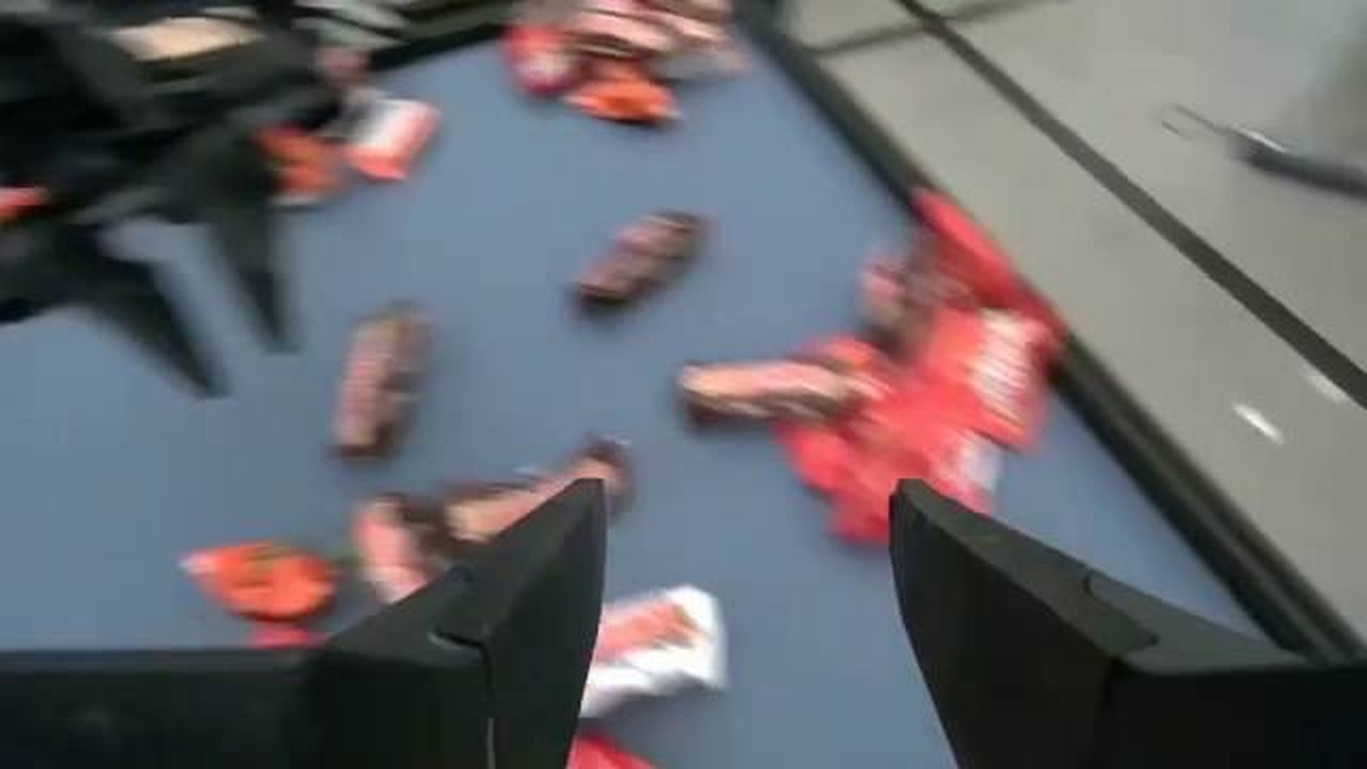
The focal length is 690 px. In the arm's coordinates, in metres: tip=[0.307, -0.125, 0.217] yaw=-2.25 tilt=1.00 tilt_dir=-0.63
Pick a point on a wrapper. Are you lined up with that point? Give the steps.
Wrapper: pixel (663, 633)
Where the gripper would land if it went straight down: (756, 750)
Gap right in the image ~ -0.036 m
Gap up in the image ~ 0.039 m
Image right, in the arm's axes = (cos(yaw), sin(yaw)) = (cos(-2.25), sin(-2.25)) = (-0.628, -0.778)
Image up, in the arm's axes = (-sin(yaw), cos(yaw)) = (0.778, -0.628)
Move = gap right * image right + gap up * image up = -0.036 * (-0.628, -0.778) + 0.039 * (0.778, -0.628) = (0.053, 0.004) m
New position = tip + move = (0.307, -0.125) + (0.053, 0.004) = (0.360, -0.121) m
Distance to move = sqrt(0.053**2 + 0.004**2) = 0.053 m
Lined up (within 0.02 m)? 0.053 >= 0.02, so no
